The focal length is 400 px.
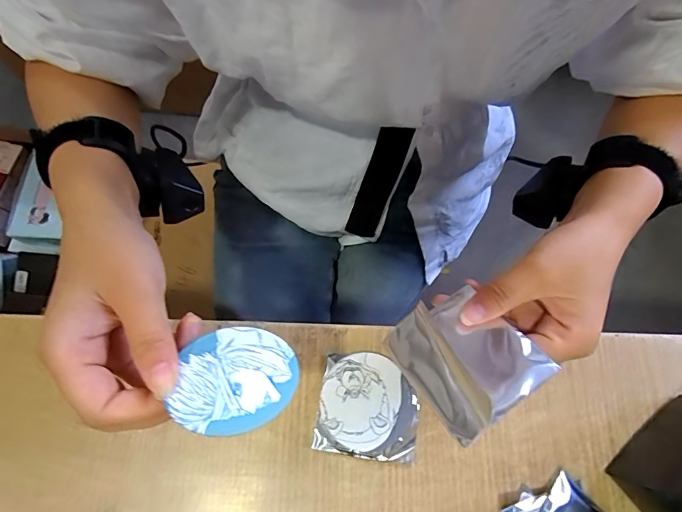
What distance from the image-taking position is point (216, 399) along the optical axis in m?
0.18

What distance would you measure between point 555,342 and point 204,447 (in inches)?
9.14

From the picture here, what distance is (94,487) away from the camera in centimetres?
26.8

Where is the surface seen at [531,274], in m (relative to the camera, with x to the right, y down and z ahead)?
(0.106, 0.010, 0.223)

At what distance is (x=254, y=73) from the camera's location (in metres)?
0.32

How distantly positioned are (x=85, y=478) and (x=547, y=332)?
30.9 centimetres

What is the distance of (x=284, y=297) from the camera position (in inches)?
16.67

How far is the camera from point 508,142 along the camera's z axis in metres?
0.46

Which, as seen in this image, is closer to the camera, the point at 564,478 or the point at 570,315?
the point at 570,315

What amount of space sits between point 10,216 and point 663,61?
101.8cm

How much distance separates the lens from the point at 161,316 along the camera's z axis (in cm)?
19.5

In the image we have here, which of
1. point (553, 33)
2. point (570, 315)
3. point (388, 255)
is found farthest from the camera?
point (388, 255)

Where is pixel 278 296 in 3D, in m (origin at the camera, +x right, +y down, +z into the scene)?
(-0.066, 0.043, 0.424)

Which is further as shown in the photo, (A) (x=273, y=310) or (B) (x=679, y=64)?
(A) (x=273, y=310)

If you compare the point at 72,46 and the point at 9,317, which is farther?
the point at 9,317

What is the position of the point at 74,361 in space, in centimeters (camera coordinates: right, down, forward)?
(-11.8, 4.7, 17.8)

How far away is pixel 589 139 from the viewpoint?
3.292ft

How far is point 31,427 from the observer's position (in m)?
0.28

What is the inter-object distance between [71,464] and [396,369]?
23.0 centimetres

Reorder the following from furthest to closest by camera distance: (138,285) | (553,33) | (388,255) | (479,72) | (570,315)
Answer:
(388,255), (479,72), (553,33), (570,315), (138,285)

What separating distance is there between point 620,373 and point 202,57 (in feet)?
1.30

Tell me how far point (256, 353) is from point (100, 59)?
0.24 meters

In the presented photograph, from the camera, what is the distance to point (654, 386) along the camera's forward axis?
28.5cm
